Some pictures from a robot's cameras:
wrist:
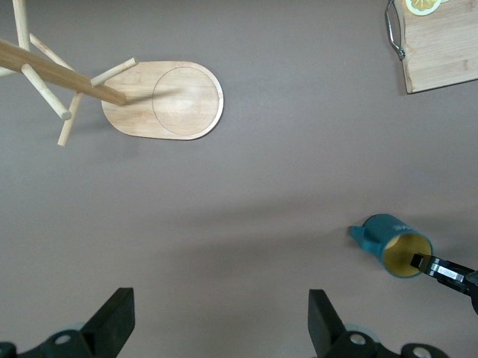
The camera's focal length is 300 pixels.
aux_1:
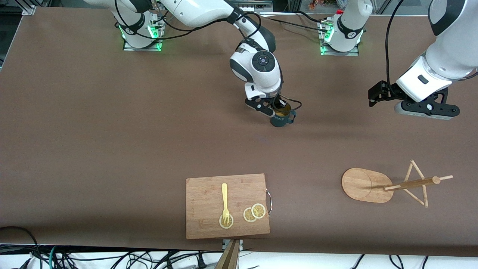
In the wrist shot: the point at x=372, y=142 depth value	48.8 centimetres
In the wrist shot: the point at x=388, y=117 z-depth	48.1 centimetres
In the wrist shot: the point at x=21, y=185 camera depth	50.9 centimetres
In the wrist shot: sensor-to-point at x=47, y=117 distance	49.1 centimetres
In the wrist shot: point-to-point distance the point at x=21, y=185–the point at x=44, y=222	7.4 centimetres
